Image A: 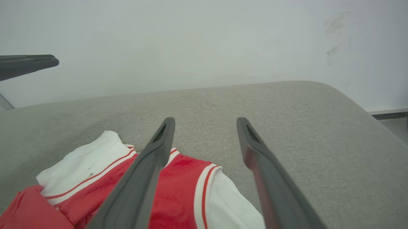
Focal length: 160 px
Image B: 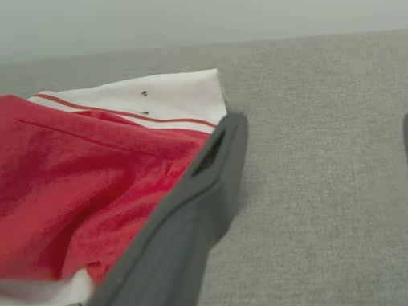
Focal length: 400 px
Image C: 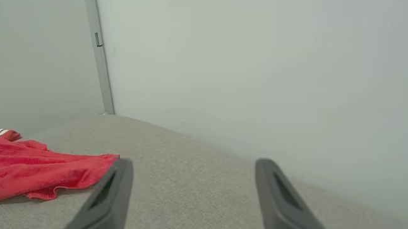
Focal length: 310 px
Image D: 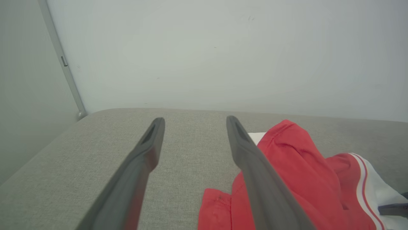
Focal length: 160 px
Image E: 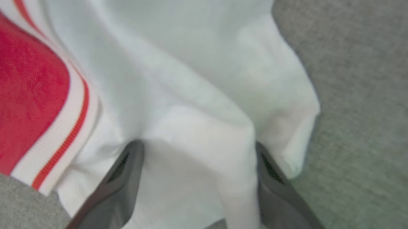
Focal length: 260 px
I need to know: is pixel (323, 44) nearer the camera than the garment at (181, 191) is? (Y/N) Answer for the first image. N.
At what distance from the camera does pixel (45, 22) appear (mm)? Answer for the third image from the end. 720 millimeters.
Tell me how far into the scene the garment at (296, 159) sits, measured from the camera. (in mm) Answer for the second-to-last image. 210 millimeters.
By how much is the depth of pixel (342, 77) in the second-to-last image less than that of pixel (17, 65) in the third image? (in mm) 129 millimeters.
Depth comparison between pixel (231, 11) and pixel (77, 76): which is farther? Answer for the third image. Pixel (77, 76).
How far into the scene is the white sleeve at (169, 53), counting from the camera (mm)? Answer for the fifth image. 85 millimeters.
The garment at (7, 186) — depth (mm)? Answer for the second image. 237 millimeters.
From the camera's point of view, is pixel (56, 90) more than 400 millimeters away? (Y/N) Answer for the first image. Y.
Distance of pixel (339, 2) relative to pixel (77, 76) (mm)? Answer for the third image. 630 millimeters.
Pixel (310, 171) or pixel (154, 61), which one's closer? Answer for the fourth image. Pixel (310, 171).
